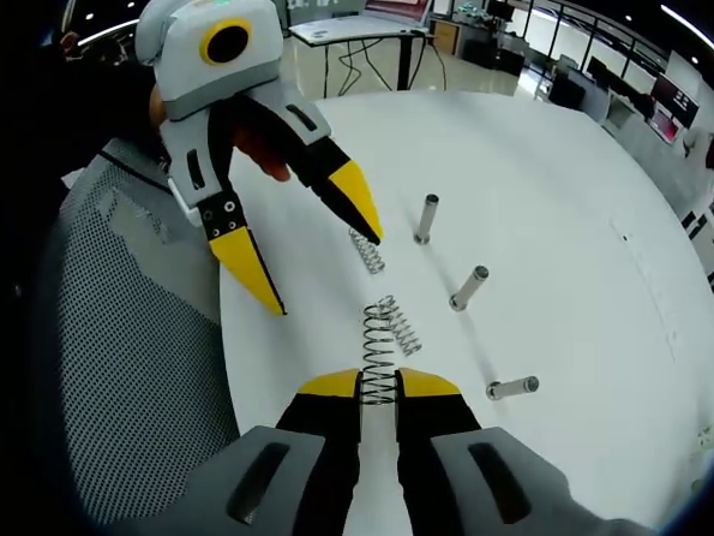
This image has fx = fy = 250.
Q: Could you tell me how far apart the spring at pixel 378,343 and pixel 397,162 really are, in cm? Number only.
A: 24.1
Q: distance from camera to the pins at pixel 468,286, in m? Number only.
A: 0.183
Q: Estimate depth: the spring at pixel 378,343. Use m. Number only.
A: 0.203
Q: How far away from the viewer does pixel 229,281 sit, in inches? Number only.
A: 9.4
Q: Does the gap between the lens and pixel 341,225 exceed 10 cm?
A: yep
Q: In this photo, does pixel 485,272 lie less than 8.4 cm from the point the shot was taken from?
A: nope
